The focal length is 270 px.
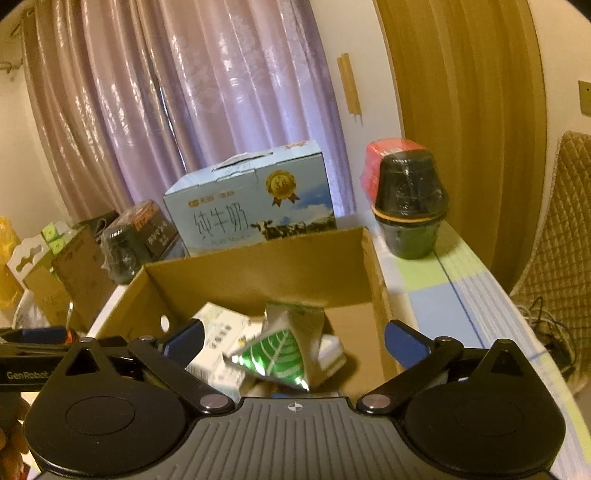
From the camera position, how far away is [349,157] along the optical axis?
1276 millimetres

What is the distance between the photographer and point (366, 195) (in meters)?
0.48

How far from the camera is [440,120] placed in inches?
19.95

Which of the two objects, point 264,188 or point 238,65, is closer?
point 264,188

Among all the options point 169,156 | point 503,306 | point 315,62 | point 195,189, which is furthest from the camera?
point 169,156

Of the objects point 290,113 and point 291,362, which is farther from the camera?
point 290,113

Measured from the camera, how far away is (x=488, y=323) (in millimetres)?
294

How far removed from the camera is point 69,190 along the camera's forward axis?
1.32 meters

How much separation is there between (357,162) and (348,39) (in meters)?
0.56

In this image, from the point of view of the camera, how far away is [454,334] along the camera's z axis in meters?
0.30

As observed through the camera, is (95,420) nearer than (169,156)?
Yes

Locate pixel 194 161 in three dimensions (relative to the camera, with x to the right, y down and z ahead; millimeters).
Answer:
(-517, -471, 1298)

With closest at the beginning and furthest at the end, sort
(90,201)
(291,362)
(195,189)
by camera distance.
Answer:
(291,362)
(195,189)
(90,201)

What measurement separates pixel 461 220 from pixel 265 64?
44.10 inches

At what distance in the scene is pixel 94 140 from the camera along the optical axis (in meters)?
1.15

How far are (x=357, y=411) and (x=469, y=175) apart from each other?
28.23 inches

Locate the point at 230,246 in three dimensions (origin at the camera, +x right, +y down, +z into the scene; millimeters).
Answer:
(-113, -11, 476)

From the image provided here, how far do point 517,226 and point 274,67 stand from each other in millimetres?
1232

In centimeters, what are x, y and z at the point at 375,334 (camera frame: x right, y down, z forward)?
(10.8, 10.8, 34.2)

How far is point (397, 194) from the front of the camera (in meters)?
0.39

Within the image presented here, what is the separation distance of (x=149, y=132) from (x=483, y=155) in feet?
4.76

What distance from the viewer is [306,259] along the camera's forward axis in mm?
349

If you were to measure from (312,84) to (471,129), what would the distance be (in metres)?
0.88
